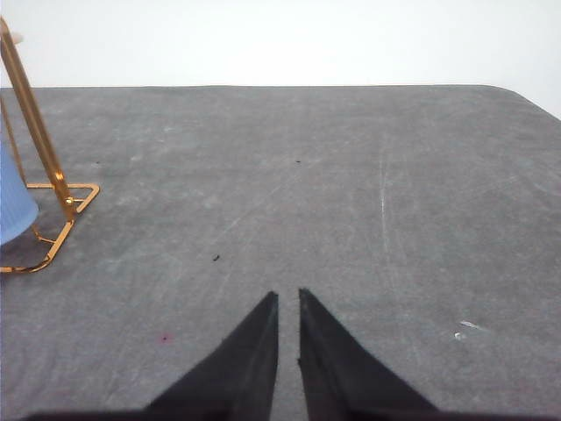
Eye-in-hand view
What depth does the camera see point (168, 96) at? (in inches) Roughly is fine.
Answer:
25 inches.
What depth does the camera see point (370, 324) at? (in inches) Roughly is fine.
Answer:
10 inches.
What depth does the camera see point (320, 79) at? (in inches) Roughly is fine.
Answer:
27 inches.
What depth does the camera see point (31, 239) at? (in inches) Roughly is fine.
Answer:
13 inches.
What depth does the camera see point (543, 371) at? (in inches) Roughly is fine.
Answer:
9 inches.
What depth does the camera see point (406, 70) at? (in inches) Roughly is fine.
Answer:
27 inches.
